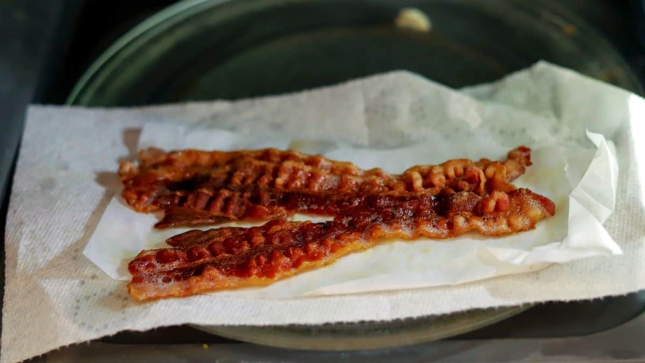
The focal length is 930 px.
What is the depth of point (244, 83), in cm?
54.6
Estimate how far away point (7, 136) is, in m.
0.517
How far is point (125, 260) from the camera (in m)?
0.430
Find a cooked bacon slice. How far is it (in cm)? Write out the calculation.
Pixel: (324, 240)
Edges: (134, 276), (547, 198)
Size in pixels = √((547 − 134)² + (276 − 198)²) = 420 px
Real size ≈ 19.1 cm
Distance = focal length × real size ÷ size in pixels = 930 × 19.1 ÷ 420 = 42.3 cm
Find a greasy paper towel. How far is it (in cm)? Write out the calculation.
Pixel: (396, 257)
Edges: (99, 222), (609, 211)
Size in pixels = √((609 − 99)² + (222 − 211)²) = 510 px
Real size ≈ 23.2 cm
Distance = focal length × real size ÷ size in pixels = 930 × 23.2 ÷ 510 = 42.3 cm
